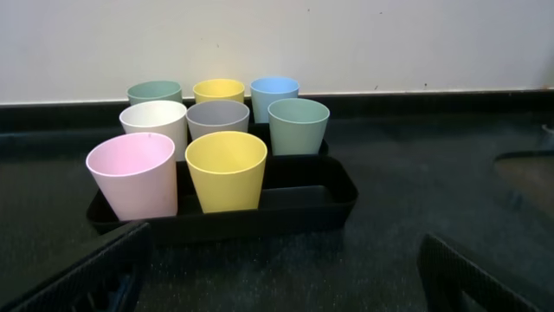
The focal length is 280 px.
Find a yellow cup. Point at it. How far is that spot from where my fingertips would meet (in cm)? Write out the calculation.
Where the fingertips would meet: at (271, 260), depth ≈ 9.6 cm
Yellow cup: at (226, 155), depth ≈ 29.7 cm
Forward = object depth − fingertip depth = 29.7 − 9.6 = 20.1 cm
Right of the fingertips ≈ -4.7 cm
Down from the fingertips ≈ -3.7 cm
Total distance = √(forward² + right² + down²) = √(20.1² + (-4.7)² + (-3.7)²) = 21.0 cm
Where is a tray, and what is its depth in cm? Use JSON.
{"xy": [308, 198], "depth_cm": 34.1}
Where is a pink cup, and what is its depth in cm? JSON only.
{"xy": [132, 161], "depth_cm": 28.0}
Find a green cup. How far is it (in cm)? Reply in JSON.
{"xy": [152, 90], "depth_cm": 42.8}
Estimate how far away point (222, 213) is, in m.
0.259
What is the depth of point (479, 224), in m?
0.314
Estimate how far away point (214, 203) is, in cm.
26.1
